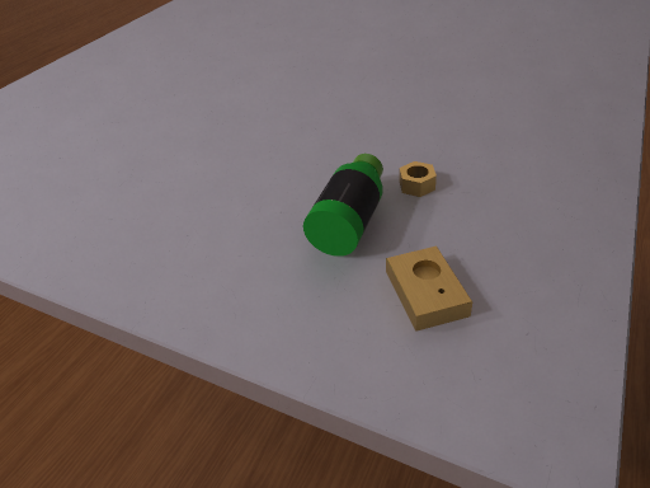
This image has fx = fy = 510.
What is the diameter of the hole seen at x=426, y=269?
0.8 inches.
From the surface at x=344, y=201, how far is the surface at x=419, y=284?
3.6 inches.
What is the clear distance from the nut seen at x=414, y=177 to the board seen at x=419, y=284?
3.4 inches.
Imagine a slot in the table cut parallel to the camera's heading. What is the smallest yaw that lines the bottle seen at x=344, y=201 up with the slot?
26°.
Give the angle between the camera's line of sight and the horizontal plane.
42°.
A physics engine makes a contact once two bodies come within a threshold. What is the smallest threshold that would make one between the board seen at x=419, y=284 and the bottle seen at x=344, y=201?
1.1 inches.
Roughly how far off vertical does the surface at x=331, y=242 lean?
0°.
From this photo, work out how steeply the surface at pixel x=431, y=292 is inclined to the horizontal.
1°.
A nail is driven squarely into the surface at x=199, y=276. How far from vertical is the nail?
0°.
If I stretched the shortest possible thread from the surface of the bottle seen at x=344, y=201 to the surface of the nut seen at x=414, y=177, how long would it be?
0.7 inches.
